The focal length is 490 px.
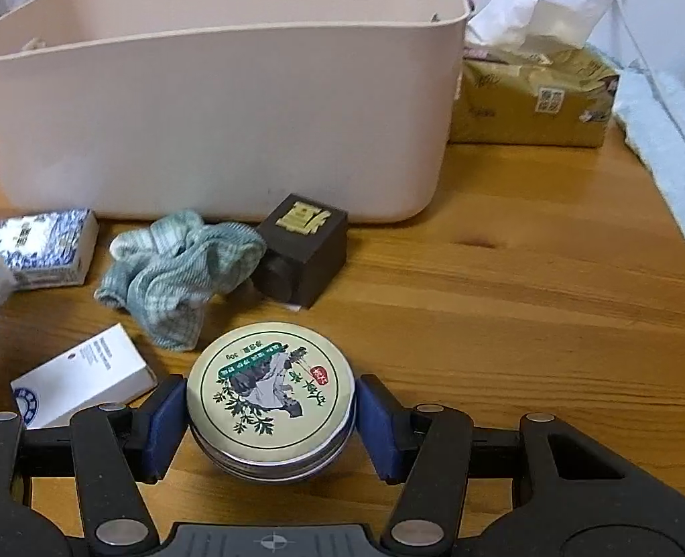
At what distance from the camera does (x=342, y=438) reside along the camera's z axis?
5.02 inches

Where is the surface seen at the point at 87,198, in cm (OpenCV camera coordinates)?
(-14.4, -4.6, 25.7)

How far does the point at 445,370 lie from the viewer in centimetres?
21.3

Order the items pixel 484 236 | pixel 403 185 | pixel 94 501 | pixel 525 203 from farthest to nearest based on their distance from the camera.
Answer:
1. pixel 525 203
2. pixel 484 236
3. pixel 403 185
4. pixel 94 501

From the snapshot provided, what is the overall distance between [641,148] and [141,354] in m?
0.388

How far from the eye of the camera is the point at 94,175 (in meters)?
0.243

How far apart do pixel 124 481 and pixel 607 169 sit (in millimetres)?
372

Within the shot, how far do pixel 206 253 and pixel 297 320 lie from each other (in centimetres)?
5.9

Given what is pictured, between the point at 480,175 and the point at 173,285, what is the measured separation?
0.701ft

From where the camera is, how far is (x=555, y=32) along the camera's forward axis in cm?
31.3

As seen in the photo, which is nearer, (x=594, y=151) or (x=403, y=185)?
(x=403, y=185)

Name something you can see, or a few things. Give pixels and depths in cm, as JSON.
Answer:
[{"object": "large beige tub", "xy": [210, 114], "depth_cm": 21.2}, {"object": "small white box", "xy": [90, 375], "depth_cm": 18.5}, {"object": "yellow tissue box", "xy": [532, 95], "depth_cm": 31.0}, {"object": "gold character", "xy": [302, 218], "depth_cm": 23.3}]

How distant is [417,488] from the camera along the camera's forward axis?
0.072 metres

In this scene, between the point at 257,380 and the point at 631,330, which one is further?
the point at 631,330

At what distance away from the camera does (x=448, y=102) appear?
0.740 ft

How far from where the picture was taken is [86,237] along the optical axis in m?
0.245

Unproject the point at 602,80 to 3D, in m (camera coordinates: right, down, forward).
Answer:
(0.192, -0.139, 0.307)

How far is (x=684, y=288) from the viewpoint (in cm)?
25.1
